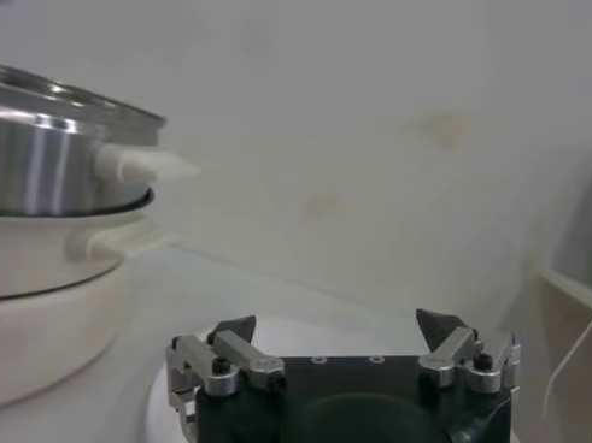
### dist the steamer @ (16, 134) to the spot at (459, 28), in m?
0.628 m

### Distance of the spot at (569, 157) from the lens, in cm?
64.1 cm

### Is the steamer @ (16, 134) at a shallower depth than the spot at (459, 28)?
Yep

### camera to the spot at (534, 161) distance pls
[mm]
646 mm

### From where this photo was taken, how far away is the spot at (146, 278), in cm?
55.2 cm

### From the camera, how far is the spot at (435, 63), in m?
0.633 m

